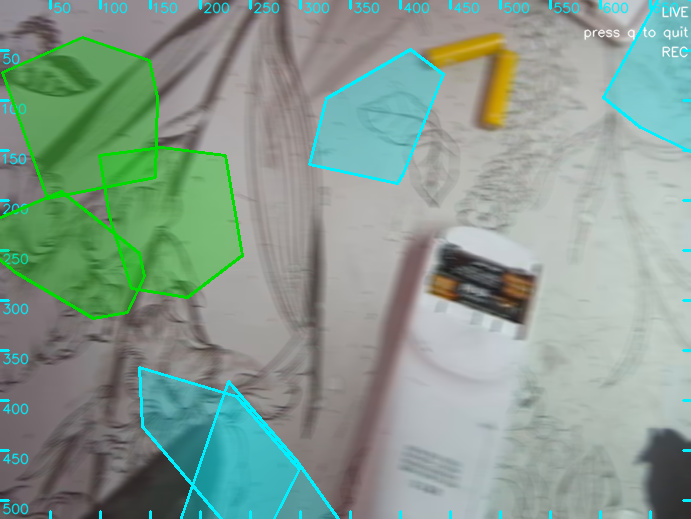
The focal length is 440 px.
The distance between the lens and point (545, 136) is 0.22 metres.
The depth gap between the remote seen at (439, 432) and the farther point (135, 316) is 0.05 metres.
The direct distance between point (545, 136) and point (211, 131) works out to 0.18 metres.
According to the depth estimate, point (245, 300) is 0.23 metres from the camera.
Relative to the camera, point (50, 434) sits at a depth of 0.24 metres.
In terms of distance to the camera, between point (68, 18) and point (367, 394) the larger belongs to point (68, 18).
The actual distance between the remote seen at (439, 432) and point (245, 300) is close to 0.11 metres.
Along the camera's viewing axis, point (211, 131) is 0.25 metres out.
